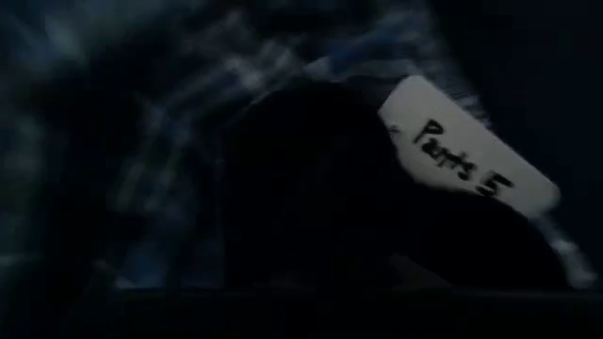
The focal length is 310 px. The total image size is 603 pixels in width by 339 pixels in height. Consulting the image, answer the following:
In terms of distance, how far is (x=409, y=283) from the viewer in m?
0.059

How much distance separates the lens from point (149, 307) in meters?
0.036

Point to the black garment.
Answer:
(311, 188)

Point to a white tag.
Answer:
[467, 154]

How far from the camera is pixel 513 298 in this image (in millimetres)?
37
